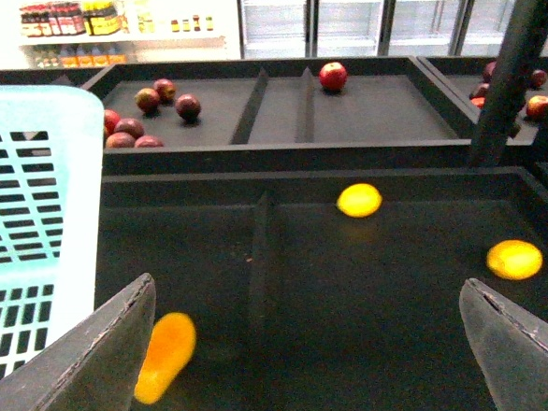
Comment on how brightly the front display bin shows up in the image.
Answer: Dark, with little visible detail
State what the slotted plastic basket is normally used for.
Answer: Carrying or holding goods
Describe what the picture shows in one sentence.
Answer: A gripper's view of a dark, divided produce display holding a few yellow and orange fruits, with red fruits in the bins behind, a pale slotted basket at the left and shelves of bottles in the background.
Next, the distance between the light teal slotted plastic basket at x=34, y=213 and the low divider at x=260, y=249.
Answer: About 400 mm.
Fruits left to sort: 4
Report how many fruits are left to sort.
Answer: There are 4 fruits left to sort.
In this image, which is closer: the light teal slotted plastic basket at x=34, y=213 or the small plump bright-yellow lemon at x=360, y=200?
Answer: The light teal slotted plastic basket.
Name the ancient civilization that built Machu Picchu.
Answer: Machu Picchu was built by the Inca civilization.
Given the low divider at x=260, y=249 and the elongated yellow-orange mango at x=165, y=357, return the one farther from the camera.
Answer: The low divider.
